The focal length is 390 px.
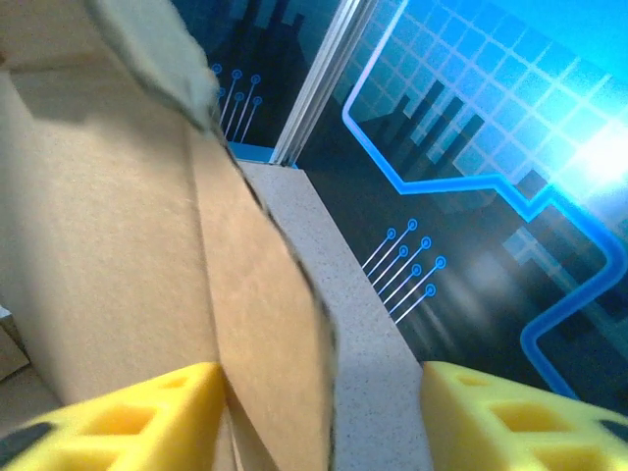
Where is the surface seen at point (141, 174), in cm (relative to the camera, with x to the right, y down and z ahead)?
(-4.3, -1.6, 9.5)

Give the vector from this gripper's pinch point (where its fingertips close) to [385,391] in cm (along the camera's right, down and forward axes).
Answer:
(8.8, 16.0, 39.8)

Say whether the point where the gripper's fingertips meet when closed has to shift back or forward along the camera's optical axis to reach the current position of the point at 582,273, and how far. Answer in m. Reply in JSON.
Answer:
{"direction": "forward", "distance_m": 0.300}

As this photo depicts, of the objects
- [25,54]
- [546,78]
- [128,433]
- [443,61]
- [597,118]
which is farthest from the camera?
[443,61]

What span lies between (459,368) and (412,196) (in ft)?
1.667

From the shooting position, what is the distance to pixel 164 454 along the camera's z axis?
0.199 feet

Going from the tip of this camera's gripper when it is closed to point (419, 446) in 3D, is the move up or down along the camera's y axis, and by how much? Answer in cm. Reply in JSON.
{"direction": "down", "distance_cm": 21.4}

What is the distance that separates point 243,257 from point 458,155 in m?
0.491

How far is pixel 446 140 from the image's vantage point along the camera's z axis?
52.6 centimetres

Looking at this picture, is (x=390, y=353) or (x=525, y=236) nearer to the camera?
(x=525, y=236)

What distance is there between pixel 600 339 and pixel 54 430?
18.19 inches

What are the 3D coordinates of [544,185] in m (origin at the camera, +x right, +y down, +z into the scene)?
(0.255, -0.060, 0.425)

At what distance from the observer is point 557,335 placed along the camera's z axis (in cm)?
41.1

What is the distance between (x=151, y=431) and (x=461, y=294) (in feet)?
1.626

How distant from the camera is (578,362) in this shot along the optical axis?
395 millimetres

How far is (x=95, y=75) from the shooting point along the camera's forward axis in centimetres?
9.2

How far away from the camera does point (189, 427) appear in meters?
0.071

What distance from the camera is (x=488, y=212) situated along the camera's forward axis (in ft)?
1.564

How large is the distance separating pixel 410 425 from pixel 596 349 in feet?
0.727

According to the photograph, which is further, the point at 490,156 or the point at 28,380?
the point at 490,156

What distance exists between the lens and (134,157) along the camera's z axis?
94 mm

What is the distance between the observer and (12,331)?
273mm

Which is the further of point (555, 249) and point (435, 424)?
point (555, 249)

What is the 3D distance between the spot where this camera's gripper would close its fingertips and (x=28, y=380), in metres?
0.313

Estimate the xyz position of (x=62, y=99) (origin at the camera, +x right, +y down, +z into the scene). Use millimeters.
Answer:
(-70, -39, 105)

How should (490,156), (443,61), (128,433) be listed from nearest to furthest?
(128,433) < (490,156) < (443,61)

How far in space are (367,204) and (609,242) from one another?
1.132 ft
